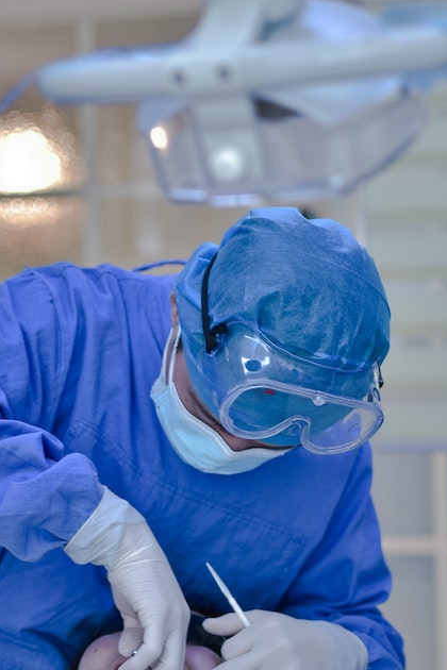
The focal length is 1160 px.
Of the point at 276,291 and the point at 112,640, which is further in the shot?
the point at 112,640

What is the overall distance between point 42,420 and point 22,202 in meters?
1.88

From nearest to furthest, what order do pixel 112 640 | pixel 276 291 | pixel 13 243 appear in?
pixel 276 291 → pixel 112 640 → pixel 13 243

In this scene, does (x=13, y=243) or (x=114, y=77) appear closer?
(x=114, y=77)

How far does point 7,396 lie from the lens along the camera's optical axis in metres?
1.31

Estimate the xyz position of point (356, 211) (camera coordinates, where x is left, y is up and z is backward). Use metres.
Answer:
(-0.35, 0.33, -3.08)

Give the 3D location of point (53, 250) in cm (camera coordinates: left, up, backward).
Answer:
(47, 23, -318)

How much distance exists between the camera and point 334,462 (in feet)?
4.81

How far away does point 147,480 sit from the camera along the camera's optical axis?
4.61 ft

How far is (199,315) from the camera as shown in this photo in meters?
1.29

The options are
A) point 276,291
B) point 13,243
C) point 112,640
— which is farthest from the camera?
point 13,243

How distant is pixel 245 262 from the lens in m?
1.26

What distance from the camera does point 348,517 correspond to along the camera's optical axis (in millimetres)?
1493

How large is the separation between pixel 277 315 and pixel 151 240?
201 centimetres

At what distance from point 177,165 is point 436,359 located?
1.57 m

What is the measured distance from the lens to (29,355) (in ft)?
4.43

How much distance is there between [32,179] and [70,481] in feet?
6.88

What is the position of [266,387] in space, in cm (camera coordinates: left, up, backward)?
(-5, -6, -122)

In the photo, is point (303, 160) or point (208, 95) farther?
point (303, 160)

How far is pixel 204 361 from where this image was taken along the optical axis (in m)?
1.27

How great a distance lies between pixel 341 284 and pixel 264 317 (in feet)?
0.29

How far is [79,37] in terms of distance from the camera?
10.4 ft

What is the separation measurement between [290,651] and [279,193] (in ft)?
2.27
